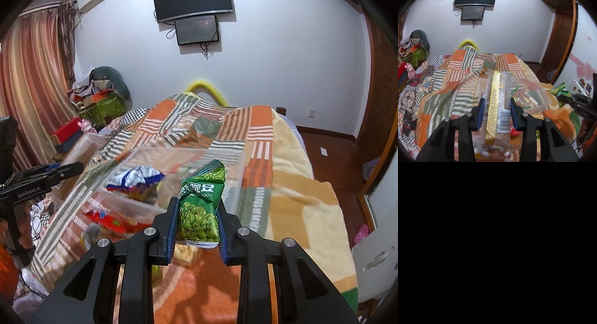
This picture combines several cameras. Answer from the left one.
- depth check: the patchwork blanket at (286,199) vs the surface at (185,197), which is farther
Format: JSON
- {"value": "patchwork blanket at (286,199)"}
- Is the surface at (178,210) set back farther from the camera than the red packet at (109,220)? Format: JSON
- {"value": false}
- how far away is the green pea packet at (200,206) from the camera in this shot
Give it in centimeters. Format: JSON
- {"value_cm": 9.8}
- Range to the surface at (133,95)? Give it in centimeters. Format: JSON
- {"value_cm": 163.1}
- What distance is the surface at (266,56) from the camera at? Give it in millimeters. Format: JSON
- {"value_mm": 1067}
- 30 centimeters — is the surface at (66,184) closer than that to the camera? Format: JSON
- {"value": true}
